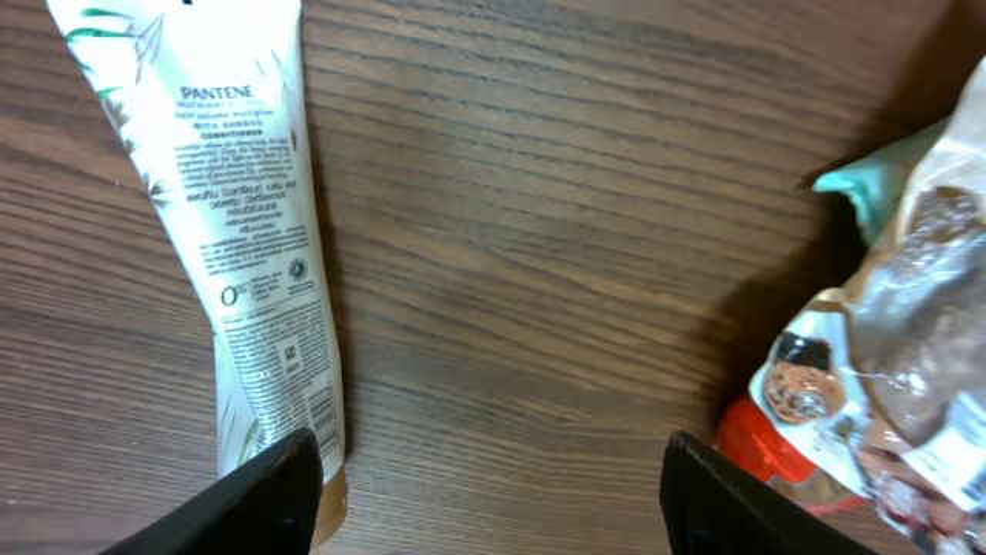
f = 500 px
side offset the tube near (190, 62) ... 97 mm to the left
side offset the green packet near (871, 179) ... 167 mm to the right
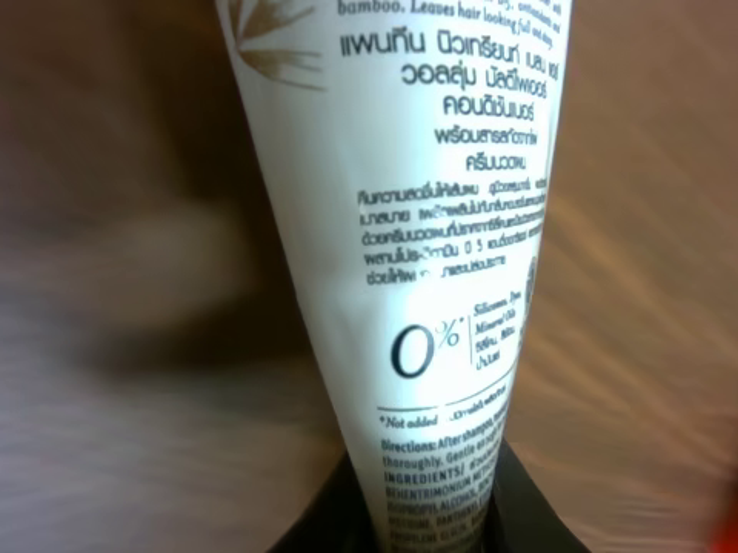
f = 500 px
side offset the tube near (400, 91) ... 3 mm to the left
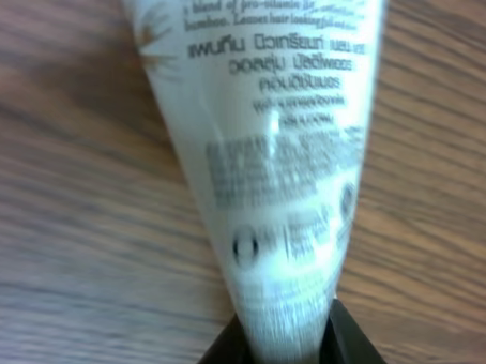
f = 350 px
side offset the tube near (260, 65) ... 6 mm to the left
